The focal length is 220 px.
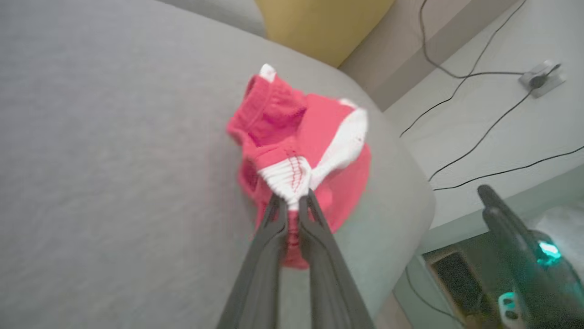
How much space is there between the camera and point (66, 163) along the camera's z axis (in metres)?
0.124

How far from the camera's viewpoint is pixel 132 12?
0.227 metres

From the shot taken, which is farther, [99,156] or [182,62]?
[182,62]

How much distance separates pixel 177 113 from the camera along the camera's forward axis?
0.189 m

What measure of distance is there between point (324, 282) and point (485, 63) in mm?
1057

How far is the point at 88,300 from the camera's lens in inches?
4.14

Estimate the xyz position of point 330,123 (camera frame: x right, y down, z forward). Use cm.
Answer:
(3.0, -4.1, 17.8)

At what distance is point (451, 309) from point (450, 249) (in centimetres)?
20.8

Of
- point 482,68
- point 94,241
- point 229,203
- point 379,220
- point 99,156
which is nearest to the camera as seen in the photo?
point 94,241

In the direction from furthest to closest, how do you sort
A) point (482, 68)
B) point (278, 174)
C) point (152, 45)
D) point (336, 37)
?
point (482, 68) → point (336, 37) → point (152, 45) → point (278, 174)

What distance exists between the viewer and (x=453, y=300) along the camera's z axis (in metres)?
0.739

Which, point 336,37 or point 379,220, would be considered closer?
point 379,220

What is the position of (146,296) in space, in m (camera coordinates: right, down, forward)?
(-0.082, 0.068, 0.121)

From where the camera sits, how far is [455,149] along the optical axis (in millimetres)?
846

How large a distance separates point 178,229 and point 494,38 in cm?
109.3

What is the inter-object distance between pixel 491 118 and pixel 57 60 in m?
1.077

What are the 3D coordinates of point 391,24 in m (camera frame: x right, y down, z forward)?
(0.325, -0.493, 0.717)

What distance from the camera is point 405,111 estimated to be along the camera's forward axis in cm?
95.4

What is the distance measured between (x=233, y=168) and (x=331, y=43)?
2.215ft

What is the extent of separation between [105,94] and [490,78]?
1063mm

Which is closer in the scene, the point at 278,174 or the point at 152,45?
the point at 278,174

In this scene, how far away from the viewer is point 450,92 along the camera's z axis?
0.837 meters

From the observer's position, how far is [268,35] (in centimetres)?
65.1
